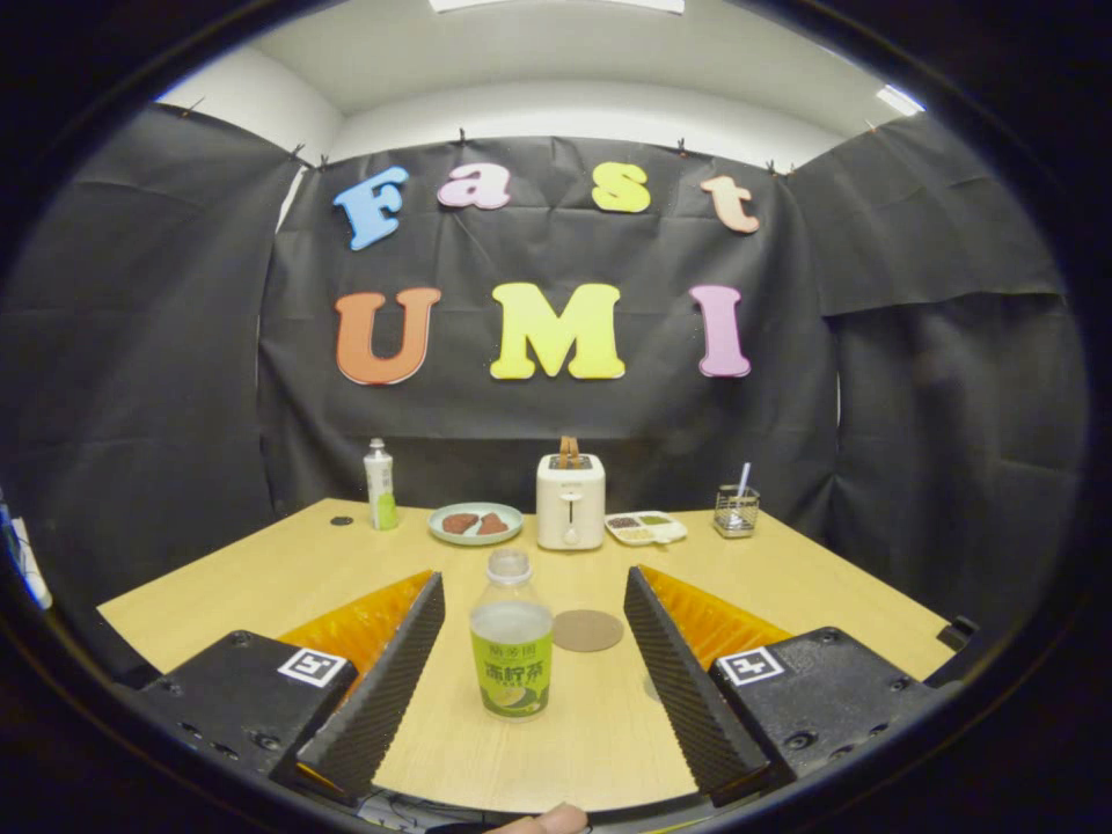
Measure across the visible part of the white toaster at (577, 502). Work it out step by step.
True span ≈ 12.0 cm
Opposite edges: (536, 502), (604, 502)
Span in pixels = 604 - 536 = 68 px
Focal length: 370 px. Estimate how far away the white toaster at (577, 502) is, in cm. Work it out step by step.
Distance from the camera = focal length * true span / span in pixels = 370 * 12.0 / 68 = 65.3 cm
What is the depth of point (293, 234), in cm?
89.2
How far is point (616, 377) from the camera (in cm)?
92.5
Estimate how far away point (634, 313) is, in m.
0.928
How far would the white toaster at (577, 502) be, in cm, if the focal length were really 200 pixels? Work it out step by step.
Distance from the camera = focal length * true span / span in pixels = 200 * 12.0 / 68 = 35.3 cm
